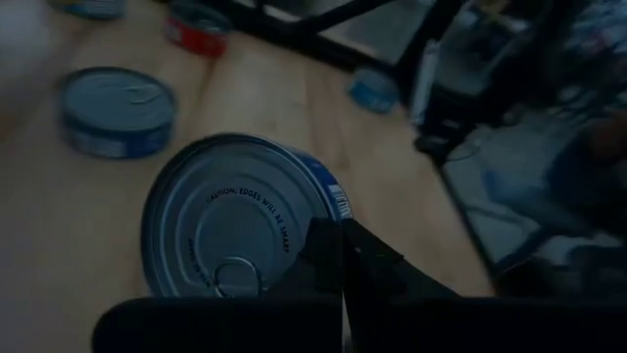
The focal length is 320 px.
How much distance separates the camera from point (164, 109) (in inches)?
10.55

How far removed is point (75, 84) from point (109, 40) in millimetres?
141

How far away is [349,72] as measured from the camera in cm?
57.8

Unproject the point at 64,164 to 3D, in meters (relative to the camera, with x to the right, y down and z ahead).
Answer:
(-0.185, -0.011, 0.232)

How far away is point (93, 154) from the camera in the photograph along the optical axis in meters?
0.25

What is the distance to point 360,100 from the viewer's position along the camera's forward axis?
497 millimetres

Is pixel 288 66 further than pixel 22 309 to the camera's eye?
Yes

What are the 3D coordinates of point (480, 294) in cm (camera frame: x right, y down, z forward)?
(16.5, 11.5, 31.5)

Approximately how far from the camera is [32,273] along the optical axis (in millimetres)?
181

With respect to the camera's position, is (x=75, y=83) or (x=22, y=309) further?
(x=75, y=83)

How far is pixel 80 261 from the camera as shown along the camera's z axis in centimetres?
19.4

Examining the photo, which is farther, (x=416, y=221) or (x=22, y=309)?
(x=416, y=221)

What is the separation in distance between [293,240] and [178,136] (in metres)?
0.23

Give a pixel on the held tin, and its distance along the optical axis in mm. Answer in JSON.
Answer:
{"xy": [235, 216], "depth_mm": 117}

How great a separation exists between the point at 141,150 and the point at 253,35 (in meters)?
0.34

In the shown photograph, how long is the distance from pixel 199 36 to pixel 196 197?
1.127ft

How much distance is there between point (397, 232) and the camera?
12.94 inches

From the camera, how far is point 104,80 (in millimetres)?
262
